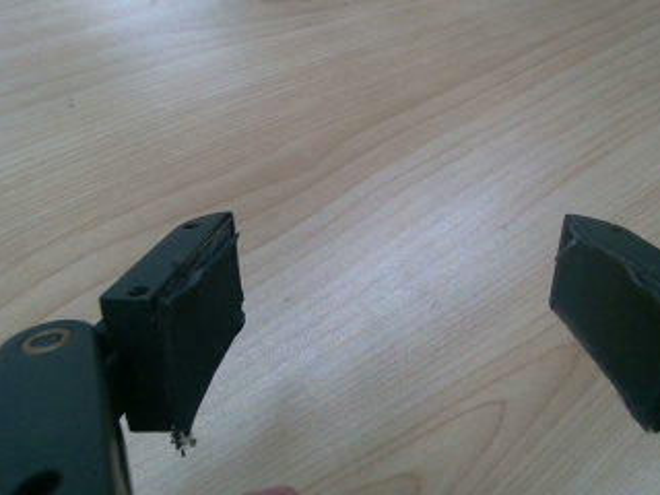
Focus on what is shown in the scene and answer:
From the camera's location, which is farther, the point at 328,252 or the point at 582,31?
the point at 582,31

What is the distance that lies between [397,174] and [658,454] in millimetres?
145

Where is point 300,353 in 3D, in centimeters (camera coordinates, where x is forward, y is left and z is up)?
(16.0, 1.0, -3.8)

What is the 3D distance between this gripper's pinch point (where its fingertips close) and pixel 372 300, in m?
0.068

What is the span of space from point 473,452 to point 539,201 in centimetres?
11.2

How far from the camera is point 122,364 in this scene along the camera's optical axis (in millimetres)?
77

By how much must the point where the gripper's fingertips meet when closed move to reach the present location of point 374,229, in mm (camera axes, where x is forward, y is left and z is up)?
(78, -4, 3)

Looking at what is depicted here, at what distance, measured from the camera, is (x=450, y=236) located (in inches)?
7.25

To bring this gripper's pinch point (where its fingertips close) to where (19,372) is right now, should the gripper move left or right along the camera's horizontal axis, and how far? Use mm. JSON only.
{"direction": "left", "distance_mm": 59}

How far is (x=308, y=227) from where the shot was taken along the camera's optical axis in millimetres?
184

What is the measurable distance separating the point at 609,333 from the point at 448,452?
8.1cm

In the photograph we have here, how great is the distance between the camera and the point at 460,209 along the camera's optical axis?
0.626ft

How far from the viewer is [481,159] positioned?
0.204 meters

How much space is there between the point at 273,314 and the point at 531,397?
9.8cm

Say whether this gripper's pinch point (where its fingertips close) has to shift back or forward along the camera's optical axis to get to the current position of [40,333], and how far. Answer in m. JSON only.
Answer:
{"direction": "back", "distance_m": 0.030}

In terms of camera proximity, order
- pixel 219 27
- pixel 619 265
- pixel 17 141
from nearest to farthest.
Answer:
pixel 619 265 → pixel 17 141 → pixel 219 27

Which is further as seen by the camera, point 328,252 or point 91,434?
point 328,252

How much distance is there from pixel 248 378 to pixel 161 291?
8.7 centimetres

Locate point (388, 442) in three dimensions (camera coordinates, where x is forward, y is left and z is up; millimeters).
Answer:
(147, -20, -65)

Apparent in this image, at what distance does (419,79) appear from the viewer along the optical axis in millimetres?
228

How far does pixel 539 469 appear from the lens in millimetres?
143

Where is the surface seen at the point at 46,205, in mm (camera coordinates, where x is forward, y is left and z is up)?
(187, 111, 17)

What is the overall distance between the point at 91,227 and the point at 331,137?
10.6 cm

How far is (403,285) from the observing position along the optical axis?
17.3cm

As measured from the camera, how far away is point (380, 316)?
167 mm

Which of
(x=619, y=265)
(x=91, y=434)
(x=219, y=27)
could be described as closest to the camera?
(x=91, y=434)
